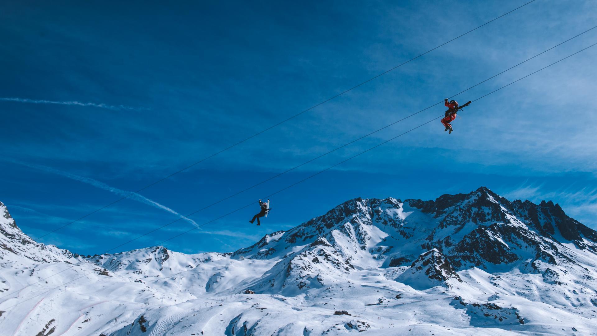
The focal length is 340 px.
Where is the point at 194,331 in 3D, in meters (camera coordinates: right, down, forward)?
(-21.62, 33.97, 70.00)

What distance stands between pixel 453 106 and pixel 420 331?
150ft

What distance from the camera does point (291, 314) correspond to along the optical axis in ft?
259

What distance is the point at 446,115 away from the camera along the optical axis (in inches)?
1162

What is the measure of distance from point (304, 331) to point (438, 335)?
24108 mm

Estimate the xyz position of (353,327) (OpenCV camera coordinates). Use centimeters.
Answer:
(1084, 3153, 6650)

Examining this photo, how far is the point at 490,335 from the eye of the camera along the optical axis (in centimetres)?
6738

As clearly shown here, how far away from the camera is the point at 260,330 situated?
67562mm

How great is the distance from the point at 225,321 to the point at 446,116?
68320 millimetres

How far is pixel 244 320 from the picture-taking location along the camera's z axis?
74.6 meters

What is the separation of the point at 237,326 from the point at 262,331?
8.64 meters

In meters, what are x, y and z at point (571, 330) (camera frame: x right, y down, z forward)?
(58.38, 34.87, 72.12)

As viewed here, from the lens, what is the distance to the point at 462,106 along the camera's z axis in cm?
2809

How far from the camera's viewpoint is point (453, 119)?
98.0ft

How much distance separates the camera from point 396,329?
2522 inches

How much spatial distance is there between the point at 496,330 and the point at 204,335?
62044 millimetres

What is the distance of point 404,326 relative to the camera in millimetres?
65812
